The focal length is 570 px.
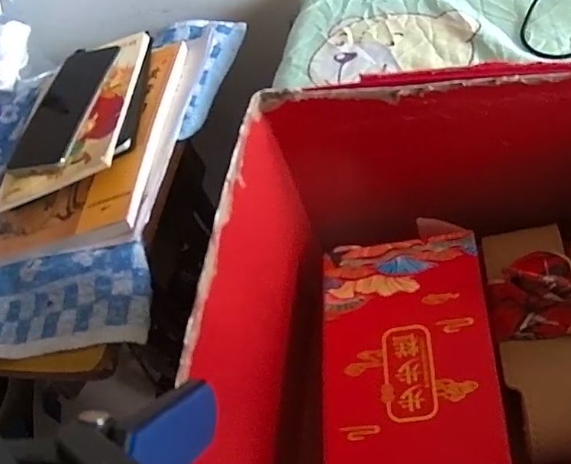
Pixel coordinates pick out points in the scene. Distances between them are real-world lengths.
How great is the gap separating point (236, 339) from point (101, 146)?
0.319 metres

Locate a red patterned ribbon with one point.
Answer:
[570, 307]

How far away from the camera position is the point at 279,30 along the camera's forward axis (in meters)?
0.703

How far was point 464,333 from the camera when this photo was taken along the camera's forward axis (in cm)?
25.1

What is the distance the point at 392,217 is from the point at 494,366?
10.5 centimetres

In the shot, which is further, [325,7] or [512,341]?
[325,7]

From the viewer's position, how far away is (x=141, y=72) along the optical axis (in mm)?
565

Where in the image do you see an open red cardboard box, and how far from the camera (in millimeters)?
(250, 291), 245 millimeters

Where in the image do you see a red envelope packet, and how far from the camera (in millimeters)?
(410,360), 252 millimeters

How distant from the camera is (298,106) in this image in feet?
0.871

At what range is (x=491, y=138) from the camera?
0.845 feet

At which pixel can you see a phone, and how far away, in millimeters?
(62, 108), 539 millimeters

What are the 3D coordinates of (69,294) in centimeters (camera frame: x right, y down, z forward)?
(-17.8, 4.9, 43.9)

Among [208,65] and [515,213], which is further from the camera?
[208,65]

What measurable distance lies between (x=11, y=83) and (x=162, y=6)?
240 mm

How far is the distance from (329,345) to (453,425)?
0.072 meters

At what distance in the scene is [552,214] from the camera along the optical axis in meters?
0.285

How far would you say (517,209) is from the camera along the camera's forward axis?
28.7 cm

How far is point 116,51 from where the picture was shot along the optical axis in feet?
1.896

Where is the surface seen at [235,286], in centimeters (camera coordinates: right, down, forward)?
(-2.1, 2.2, 23.0)

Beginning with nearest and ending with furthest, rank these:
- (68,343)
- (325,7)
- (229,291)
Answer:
(229,291) → (68,343) → (325,7)
